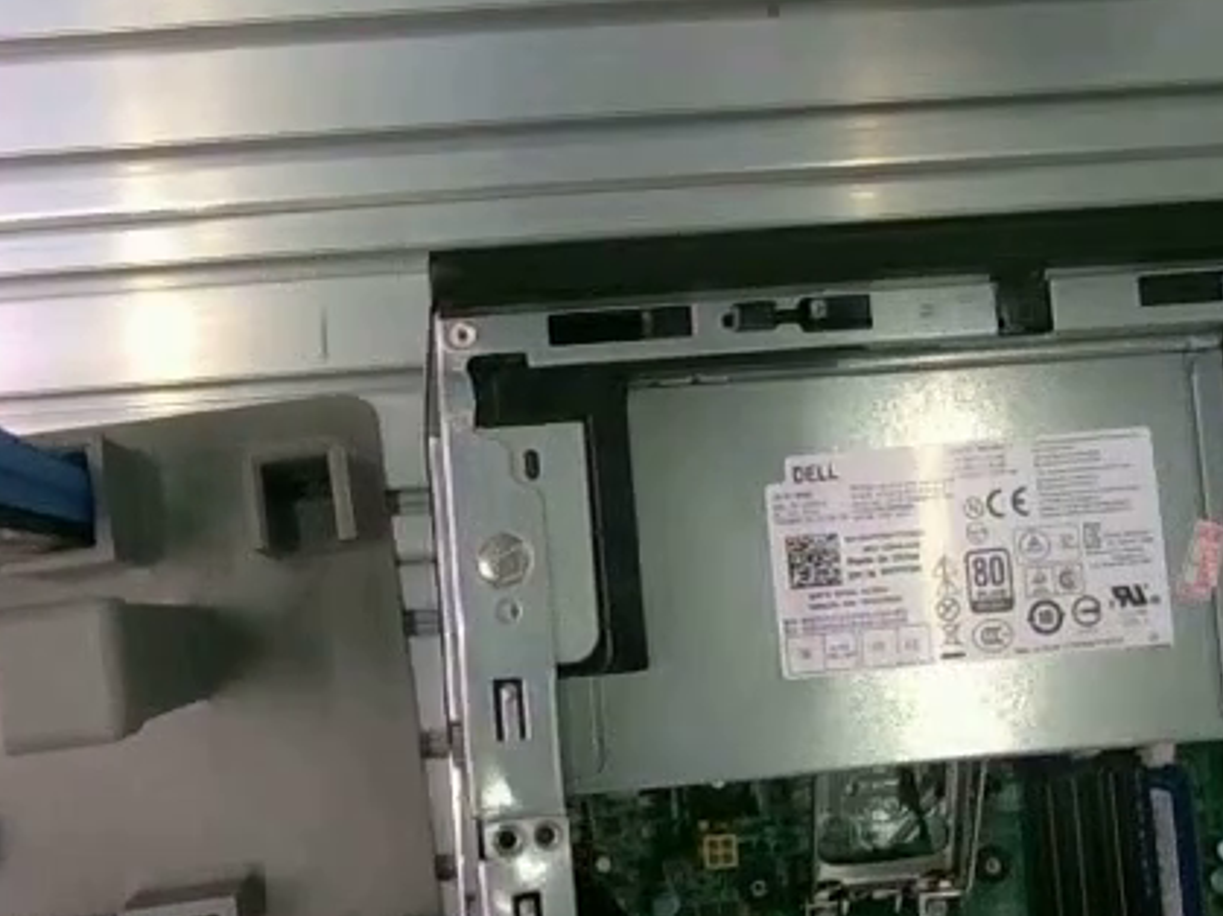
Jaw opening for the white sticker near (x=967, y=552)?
1.6 inches

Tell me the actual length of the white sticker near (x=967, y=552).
3.0 inches

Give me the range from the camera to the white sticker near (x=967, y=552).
8.8 inches

